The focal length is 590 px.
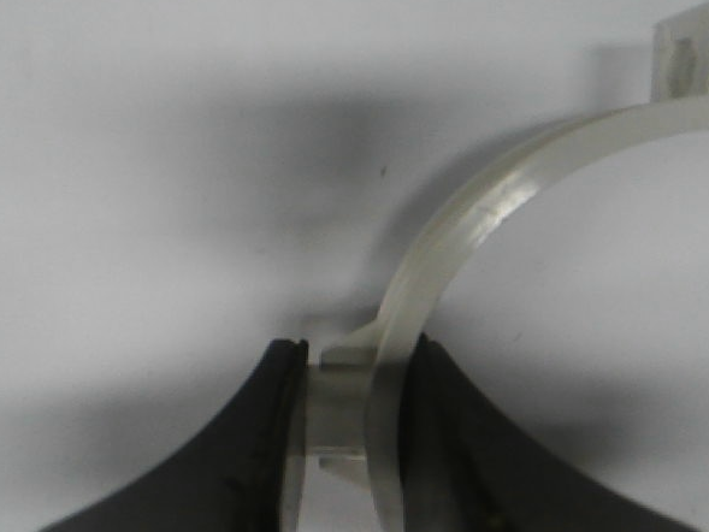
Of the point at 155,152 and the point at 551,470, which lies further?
the point at 155,152

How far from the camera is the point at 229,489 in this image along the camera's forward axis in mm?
69

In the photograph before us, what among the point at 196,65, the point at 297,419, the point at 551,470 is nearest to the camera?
the point at 551,470

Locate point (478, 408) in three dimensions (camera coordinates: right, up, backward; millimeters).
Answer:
(19, -22, -93)

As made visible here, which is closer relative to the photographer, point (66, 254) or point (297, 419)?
point (297, 419)

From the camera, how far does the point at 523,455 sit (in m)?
0.08

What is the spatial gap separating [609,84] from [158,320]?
121 millimetres

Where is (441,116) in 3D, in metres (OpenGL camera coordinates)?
(0.021, 0.036, -0.140)

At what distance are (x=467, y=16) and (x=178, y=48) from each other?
67 millimetres

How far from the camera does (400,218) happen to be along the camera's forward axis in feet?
0.47

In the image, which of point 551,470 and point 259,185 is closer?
point 551,470

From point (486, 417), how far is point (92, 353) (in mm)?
94

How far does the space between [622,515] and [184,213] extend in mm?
106

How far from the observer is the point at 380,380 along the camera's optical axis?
115 mm

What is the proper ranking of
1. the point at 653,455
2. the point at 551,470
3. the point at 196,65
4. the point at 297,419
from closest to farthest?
the point at 551,470 < the point at 297,419 < the point at 196,65 < the point at 653,455

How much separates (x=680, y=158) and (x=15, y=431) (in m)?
0.17

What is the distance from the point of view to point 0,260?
0.438 feet

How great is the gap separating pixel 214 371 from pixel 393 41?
0.09 meters

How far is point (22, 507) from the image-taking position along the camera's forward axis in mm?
142

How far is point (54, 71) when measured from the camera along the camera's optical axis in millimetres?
130

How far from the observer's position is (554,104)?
14.2cm

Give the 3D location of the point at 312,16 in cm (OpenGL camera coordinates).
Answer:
(-1.0, 5.7, -13.4)

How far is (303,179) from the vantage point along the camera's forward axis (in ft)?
0.46
